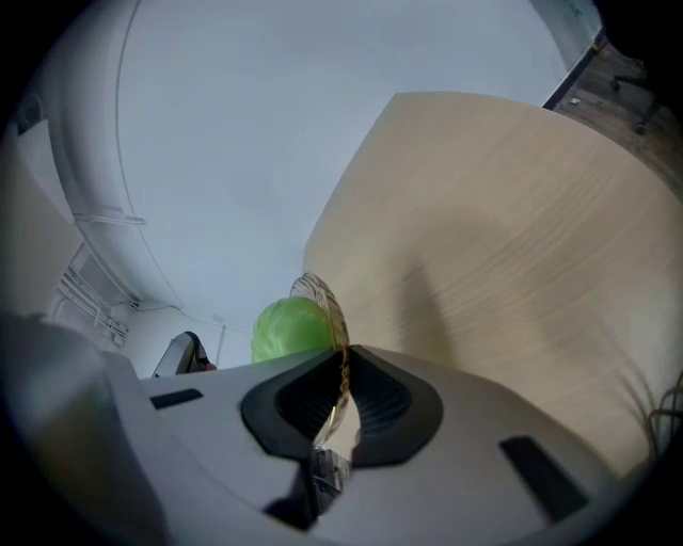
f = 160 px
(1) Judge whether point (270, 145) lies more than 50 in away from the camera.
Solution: No
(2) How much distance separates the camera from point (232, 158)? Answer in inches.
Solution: 22.0 in
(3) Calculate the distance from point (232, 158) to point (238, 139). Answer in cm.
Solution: 9.8 cm
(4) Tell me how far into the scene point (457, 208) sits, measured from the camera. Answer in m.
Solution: 0.182 m
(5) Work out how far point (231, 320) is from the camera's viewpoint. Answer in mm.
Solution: 2069 mm
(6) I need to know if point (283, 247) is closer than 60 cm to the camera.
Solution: No
